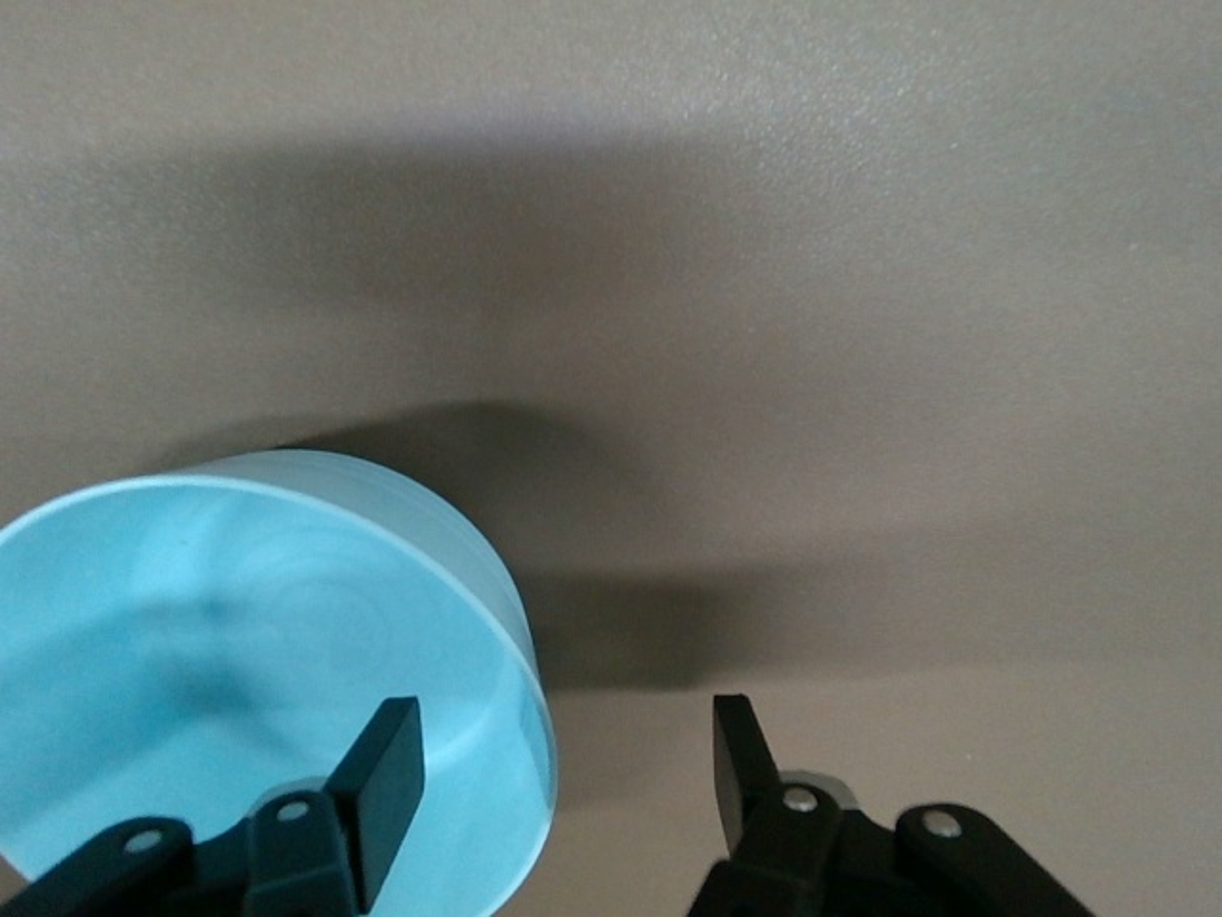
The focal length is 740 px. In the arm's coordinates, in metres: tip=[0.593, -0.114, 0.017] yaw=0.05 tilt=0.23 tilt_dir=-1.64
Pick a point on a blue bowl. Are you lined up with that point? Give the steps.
Blue bowl: at (210, 621)
Where the gripper would land: (567, 730)
Gap right in the image ≈ -0.090 m
Gap up in the image ≈ 0.013 m
Image right, in the arm's axes = (cos(yaw), sin(yaw)) = (cos(0.05), sin(0.05)) = (0.999, 0.050)
Image up, in the arm's axes = (-sin(yaw), cos(yaw)) = (-0.050, 0.999)
Move = gap right · image right + gap up · image up = -0.090 · (0.999, 0.050) + 0.013 · (-0.050, 0.999) = (-0.091, 0.008) m
Target = tip + move = (0.593, -0.114) + (-0.091, 0.008) = (0.502, -0.106) m
Length of the move = √((-0.091)² + 0.008²) = 0.091 m
Lined up (within 0.02 m)? 0.091 ≥ 0.02, so no
